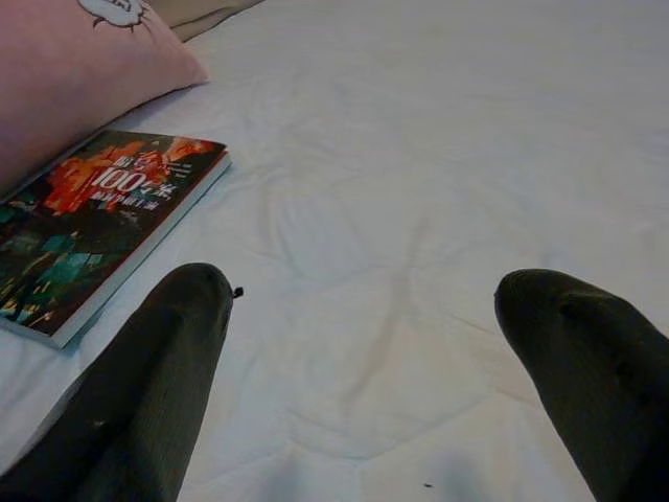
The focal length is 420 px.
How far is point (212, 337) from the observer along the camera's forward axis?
90mm

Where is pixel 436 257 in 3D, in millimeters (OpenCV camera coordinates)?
(73, 5, 300)

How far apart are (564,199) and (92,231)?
0.368 metres

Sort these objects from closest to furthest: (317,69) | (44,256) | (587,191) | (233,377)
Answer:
1. (233,377)
2. (44,256)
3. (587,191)
4. (317,69)

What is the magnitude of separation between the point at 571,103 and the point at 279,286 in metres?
0.393

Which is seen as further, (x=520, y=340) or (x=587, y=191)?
(x=587, y=191)

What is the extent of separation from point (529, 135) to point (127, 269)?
1.243 feet

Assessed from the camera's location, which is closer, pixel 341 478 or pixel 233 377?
pixel 341 478

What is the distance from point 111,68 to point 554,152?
0.420m

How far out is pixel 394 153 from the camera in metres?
0.400

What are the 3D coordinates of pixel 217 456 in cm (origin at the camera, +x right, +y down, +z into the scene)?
(-5.8, 10.5, 21.7)

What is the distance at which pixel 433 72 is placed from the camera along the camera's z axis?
53.3cm

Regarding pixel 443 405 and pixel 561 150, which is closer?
pixel 443 405

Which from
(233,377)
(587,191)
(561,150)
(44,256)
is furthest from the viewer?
(561,150)

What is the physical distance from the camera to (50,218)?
0.331m

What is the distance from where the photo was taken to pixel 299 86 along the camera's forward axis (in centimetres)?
51.5

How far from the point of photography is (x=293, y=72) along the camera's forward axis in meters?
0.545

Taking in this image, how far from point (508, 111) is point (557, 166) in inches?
4.30

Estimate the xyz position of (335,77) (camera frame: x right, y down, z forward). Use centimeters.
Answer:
(0.3, -21.5, 53.0)

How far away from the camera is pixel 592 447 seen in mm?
73

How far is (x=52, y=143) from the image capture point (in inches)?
14.60

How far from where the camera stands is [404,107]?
468 mm

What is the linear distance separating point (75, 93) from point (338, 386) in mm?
338
